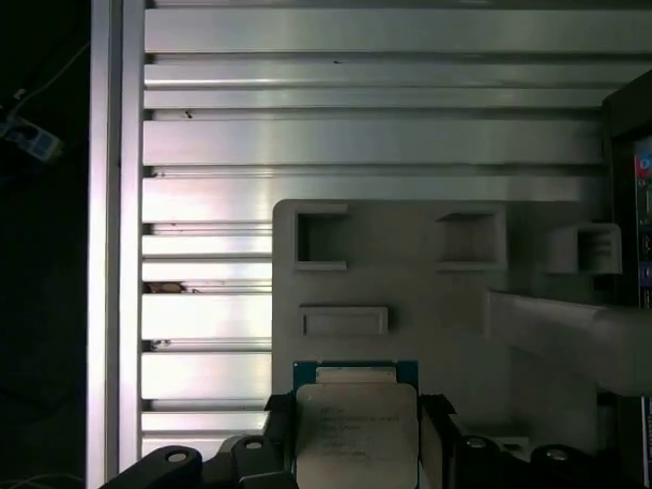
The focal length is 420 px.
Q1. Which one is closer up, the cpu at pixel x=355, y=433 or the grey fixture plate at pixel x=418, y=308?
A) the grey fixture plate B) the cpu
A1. B)

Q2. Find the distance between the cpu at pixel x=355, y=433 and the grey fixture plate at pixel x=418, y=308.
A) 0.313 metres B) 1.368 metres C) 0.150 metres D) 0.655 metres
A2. C)

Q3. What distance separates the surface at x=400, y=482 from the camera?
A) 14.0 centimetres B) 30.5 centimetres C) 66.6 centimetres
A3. A)

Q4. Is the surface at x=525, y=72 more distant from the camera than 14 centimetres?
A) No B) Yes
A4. B)

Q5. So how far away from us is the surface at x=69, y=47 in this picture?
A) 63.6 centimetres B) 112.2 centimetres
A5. B)

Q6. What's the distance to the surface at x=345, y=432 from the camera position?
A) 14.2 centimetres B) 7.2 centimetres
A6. A)

